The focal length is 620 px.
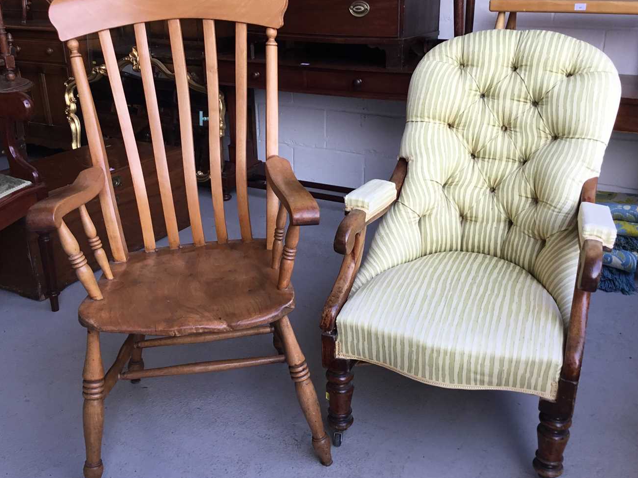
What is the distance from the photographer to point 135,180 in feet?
5.33

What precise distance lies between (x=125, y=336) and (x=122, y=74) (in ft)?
4.92

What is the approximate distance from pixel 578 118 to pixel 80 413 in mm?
1580

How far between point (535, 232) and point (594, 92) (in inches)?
15.6

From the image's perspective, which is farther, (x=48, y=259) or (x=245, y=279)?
(x=48, y=259)

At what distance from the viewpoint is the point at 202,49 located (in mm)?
3128

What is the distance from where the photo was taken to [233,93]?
9.79 ft

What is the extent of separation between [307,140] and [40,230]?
2.14 meters

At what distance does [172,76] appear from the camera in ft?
9.80

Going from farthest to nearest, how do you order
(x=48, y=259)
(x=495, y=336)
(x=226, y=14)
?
(x=48, y=259), (x=226, y=14), (x=495, y=336)

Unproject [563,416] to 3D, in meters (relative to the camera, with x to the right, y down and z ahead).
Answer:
(0.54, 0.39, 1.36)

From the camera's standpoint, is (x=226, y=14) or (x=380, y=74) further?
(x=380, y=74)

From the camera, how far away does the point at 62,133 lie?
12.5 feet

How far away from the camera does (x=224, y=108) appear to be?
3104 mm

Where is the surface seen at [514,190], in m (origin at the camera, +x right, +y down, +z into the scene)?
(0.55, -0.14, 1.72)

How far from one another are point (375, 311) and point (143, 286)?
0.55 metres

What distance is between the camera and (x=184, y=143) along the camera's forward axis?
165cm

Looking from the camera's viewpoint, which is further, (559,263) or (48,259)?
(48,259)

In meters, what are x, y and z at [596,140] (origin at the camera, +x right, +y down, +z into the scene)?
(0.73, -0.26, 1.60)

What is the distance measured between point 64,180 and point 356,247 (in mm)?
1567

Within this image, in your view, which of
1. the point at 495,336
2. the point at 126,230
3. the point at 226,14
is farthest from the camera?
the point at 126,230

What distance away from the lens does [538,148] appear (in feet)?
5.58

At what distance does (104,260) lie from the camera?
1505 mm
